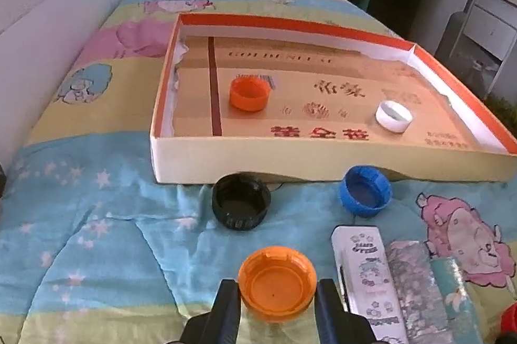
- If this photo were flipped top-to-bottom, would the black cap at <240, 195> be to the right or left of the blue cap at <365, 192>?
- left
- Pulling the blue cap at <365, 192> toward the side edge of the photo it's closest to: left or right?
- right
